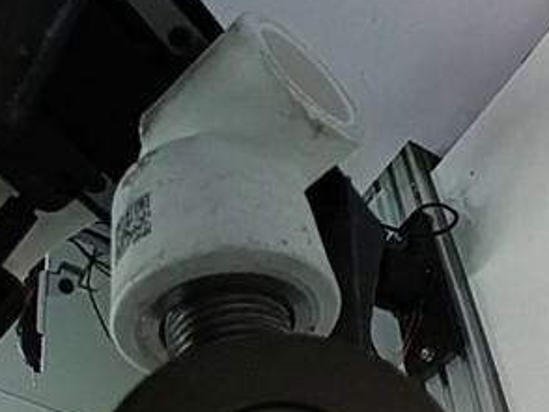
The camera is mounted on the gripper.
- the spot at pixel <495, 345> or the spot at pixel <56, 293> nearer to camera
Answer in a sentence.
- The spot at pixel <495, 345> is the nearer one.
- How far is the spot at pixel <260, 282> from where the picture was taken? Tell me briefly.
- Roughly 9.5 centimeters from the viewpoint.
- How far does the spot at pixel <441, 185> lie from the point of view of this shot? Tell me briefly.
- Close to 73.3 centimeters.
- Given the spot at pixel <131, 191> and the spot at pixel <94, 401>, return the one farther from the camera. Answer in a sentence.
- The spot at pixel <94, 401> is the farther one.
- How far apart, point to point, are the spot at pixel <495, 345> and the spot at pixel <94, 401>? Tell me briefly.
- roughly 150.3 centimeters
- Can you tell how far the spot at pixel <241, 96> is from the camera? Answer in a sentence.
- It's roughly 11.8 centimeters from the lens.
